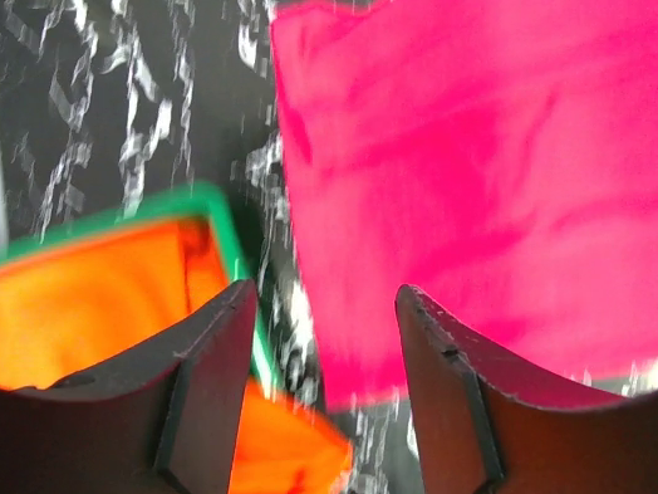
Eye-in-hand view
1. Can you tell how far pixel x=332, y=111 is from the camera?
38.2 centimeters
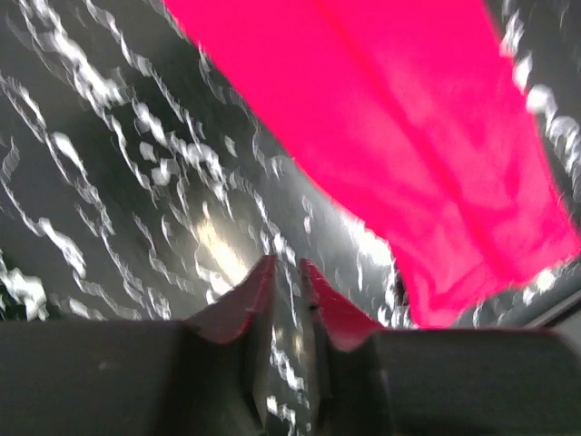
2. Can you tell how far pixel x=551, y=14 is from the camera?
30.4 centimeters
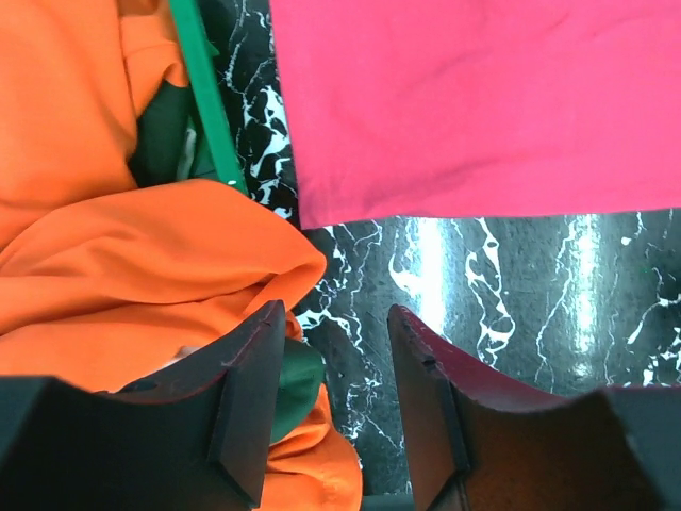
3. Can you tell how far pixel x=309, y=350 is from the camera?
20.2 centimeters
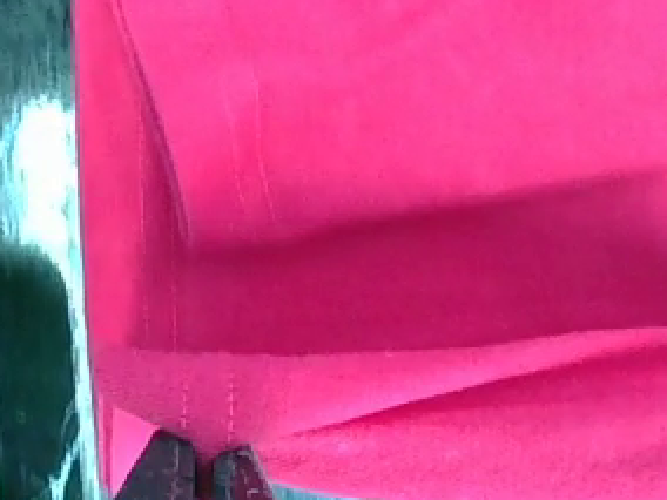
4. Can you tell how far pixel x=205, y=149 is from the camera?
19.6 centimeters
